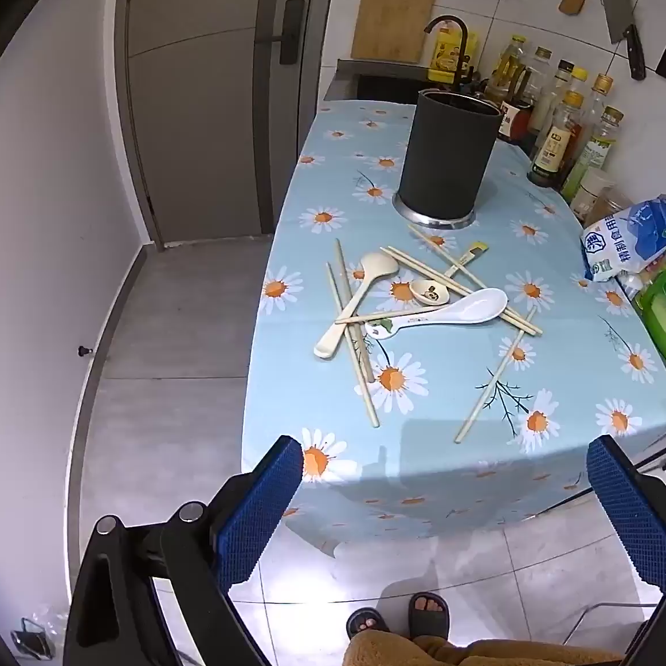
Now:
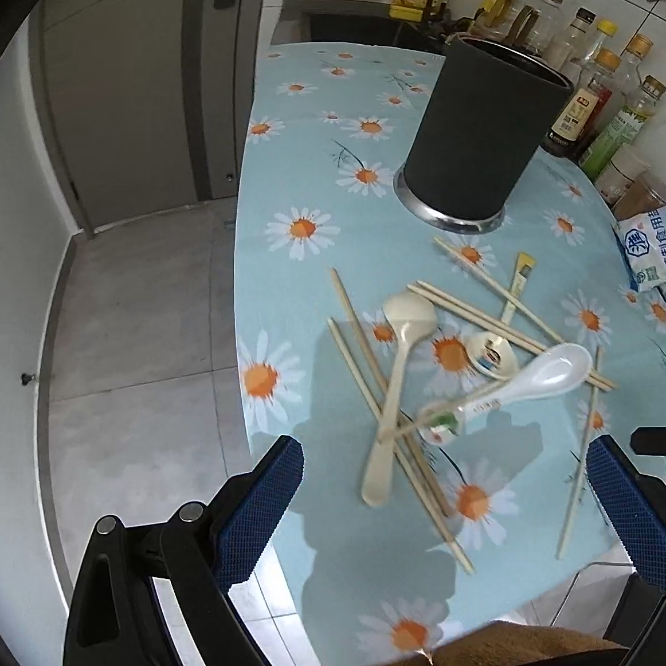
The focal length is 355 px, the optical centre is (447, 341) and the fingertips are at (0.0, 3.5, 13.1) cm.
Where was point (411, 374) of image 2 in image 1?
[370, 297]
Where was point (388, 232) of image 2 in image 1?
[380, 224]
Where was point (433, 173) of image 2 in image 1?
[416, 188]
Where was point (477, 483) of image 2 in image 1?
[398, 367]
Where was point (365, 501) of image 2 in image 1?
[316, 354]
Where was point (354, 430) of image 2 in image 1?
[325, 320]
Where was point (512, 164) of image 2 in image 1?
[471, 179]
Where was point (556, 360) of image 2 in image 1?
[478, 299]
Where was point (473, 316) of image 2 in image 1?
[425, 270]
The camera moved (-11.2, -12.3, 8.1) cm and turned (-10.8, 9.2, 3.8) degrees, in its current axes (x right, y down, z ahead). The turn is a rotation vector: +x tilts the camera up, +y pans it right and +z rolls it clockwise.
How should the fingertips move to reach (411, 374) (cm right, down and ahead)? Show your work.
Match in image 1: (370, 297)
Lens distortion: small
With the camera's turn undone = (370, 297) rotated by (10.8, -9.2, -3.8) degrees = (297, 230)
Disparity in y = 230 - 374 = -144 px
Pixels from centre = 230 - 341 = -111 px
Depth = (focal length · move down - pixels from centre · move ahead) / disparity = (355 · (-12.3) - (-111) · 8.1) / (-144) = (-4366.5 - (-899.1)) / (-144) = -3467.4 / (-144) = 24.1 cm
Right of the camera = (x - centre x) · depth / focal length = (411 - 447) · 24.1 / 355 = -2.4 cm
Down from the camera = (y - centre y) · depth / focal length = (374 - 341) · 24.1 / 355 = 2.2 cm
From the fingertips = (right, down, depth) - fingertips = (-2.4, 2.2, 24.1) - (0.0, 3.5, 13.1) = (-2.4, -1.3, 11.0) cm
Would closing now pinch that exact spot? no
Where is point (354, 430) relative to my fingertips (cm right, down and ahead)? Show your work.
Match in image 1: (325, 320)
Lens distortion: small
With the camera's turn undone = (325, 320) rotated by (10.8, -9.2, -3.8) degrees = (248, 258)
Disparity in y = 258 - 430 = -172 px
Pixels from centre = 258 - 341 = -83 px
Depth = (focal length · move down - pixels from centre · move ahead) / disparity = (355 · (-12.3) - (-83) · 8.1) / (-172) = (-4366.5 - (-672.3)) / (-172) = -3694.2 / (-172) = 21.5 cm
Right of the camera ≈ -5.9 cm
Down from the camera ≈ 5.7 cm
From the fingertips = (right, down, depth) - fingertips = (-5.9, 5.7, 21.5) - (0.0, 3.5, 13.1) = (-5.9, 2.2, 8.4) cm
Would closing now pinch that exact spot? no
